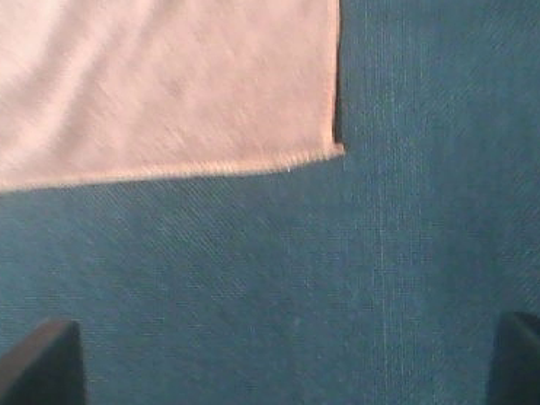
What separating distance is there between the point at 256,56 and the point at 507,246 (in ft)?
0.399

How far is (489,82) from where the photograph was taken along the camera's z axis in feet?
0.876

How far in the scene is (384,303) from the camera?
280 millimetres

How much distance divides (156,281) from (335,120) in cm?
10.1

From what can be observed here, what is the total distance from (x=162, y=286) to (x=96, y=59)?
101 millimetres

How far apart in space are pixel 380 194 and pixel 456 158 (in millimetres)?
31

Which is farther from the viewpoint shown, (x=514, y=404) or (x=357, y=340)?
(x=357, y=340)

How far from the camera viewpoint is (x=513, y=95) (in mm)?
265

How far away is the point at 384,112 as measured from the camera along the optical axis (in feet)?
0.912

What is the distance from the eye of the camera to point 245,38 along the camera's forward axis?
293 millimetres

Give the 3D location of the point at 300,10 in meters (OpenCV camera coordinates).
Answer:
(0.012, -0.076, 0.286)

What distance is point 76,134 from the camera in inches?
12.43

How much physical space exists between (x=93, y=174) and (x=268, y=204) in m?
0.079

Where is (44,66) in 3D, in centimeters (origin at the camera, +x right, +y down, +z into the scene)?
(-9.8, -6.0, 31.9)

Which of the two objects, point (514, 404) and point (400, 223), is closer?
point (514, 404)

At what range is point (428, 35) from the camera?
273 mm

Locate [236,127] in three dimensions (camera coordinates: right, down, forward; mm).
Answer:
(-14, -31, 295)

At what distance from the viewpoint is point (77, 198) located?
31.6 cm

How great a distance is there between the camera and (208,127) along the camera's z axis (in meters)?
0.299

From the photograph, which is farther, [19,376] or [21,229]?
[21,229]

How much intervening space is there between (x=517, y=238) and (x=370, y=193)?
0.184 feet
